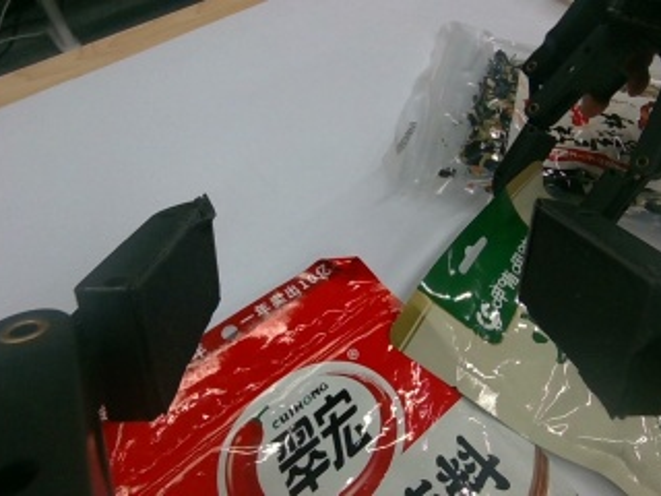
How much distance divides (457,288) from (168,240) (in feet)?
0.555

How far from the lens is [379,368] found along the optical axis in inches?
8.32

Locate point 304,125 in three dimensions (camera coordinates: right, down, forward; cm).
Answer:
(-1.8, -8.8, 32.1)

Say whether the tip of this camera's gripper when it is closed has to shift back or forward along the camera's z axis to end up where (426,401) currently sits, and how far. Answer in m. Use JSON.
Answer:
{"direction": "forward", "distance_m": 0.095}

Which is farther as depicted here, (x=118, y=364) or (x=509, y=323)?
(x=509, y=323)

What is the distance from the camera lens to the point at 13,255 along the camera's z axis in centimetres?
25.9

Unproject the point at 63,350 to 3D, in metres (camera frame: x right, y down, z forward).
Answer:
(-0.039, 0.015, 0.065)

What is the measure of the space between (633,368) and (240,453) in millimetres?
161

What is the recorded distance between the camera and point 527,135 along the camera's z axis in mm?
232

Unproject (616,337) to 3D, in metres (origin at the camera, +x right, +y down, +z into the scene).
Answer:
(0.049, 0.016, 0.075)

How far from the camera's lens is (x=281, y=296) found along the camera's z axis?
9.10 inches

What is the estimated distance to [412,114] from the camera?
1.060ft

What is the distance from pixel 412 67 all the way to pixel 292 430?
0.957 feet

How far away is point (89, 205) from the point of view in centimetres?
28.0

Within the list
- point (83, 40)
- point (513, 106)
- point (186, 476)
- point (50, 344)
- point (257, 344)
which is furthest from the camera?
point (83, 40)

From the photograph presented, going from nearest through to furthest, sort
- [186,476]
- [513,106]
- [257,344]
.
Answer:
1. [186,476]
2. [257,344]
3. [513,106]

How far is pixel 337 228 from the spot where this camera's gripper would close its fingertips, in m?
0.159

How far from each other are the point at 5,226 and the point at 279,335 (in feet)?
0.610

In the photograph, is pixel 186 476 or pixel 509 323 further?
pixel 509 323

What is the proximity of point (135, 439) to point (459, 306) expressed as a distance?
0.158 m

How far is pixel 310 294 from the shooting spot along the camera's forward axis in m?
0.232

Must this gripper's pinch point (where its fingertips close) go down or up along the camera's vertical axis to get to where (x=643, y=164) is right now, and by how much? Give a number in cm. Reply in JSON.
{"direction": "up", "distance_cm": 3.1}

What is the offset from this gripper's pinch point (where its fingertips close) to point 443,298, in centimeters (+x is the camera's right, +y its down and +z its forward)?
(4.8, 3.0, 11.3)

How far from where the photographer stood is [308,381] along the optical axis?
0.683 feet

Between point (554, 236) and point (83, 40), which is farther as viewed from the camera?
point (83, 40)

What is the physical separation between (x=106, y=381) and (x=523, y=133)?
0.743 feet

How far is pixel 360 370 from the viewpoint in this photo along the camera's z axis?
211 mm
